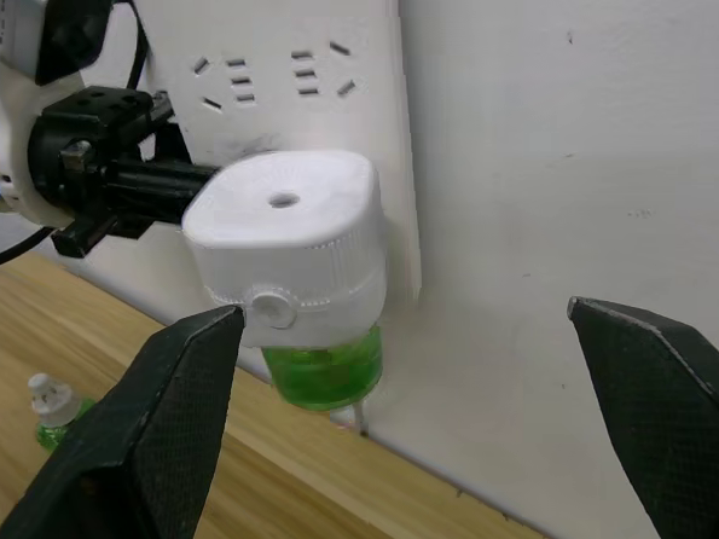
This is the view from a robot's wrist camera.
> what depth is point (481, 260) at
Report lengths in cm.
21.7 cm.
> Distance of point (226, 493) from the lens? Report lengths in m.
0.357 m.
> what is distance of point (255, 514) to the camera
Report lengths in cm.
34.5 cm.
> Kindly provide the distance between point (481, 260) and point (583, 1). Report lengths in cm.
10.9 cm.
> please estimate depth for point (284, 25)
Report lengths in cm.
16.5 cm.
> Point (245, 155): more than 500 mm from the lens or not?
No.
